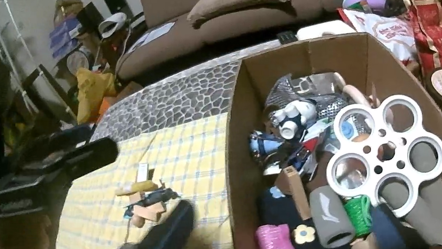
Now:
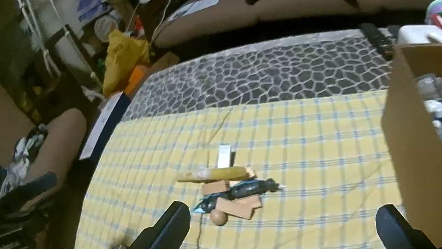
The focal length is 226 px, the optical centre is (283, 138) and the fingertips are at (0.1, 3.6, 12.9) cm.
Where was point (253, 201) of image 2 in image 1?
[158, 207]
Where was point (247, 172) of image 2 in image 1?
[155, 184]
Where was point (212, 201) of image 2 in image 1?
[132, 208]
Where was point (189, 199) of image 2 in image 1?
[123, 208]
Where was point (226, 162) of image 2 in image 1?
[143, 177]
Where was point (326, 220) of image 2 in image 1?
[207, 220]
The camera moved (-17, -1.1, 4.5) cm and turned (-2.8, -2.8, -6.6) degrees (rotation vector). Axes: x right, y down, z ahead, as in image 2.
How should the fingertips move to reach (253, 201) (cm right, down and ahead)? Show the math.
Same point in image 1: (158, 207)
Lens distortion: too large to triangulate
Estimated depth ≈ 30.9 cm
Right of the camera ≈ -4.1 cm
Down from the camera ≈ 8.9 cm
From the fingertips = (right, down, depth) - fingertips = (-4.1, 8.9, 30.9) - (0.1, 3.6, 12.9) = (-4.2, 5.3, 18.0) cm
Between the fingers? no
